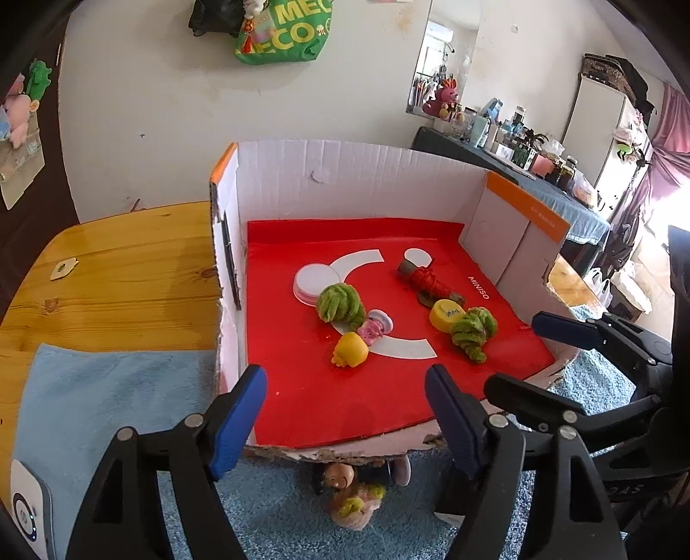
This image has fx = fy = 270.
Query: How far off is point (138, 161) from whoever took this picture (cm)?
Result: 82.9 cm
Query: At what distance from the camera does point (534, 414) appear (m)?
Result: 0.086 m
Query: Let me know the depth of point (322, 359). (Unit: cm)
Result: 17.7 cm
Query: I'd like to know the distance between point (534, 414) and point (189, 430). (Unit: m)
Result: 0.135 m
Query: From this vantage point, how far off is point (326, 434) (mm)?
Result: 138 mm
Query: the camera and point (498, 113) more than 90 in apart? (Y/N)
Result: N
